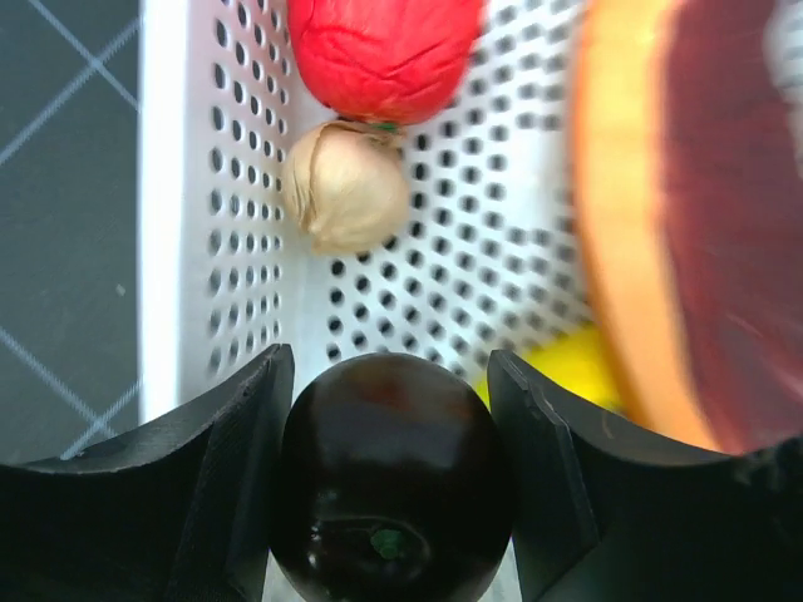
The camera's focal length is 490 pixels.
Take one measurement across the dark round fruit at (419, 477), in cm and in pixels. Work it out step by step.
True span ≈ 5.3 cm
Opposite edges: (277, 477), (511, 477)
Span in the image = 511 - 277 = 234 px
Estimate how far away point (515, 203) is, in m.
0.210
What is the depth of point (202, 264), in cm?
13.5
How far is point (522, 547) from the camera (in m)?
0.112
